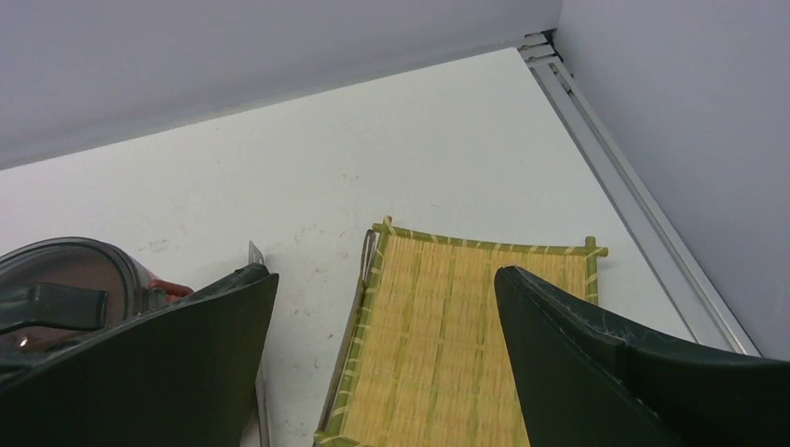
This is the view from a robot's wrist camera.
### Of the black handle and the lid near (x=77, y=264), which is nearer to your fingertips?
the black handle

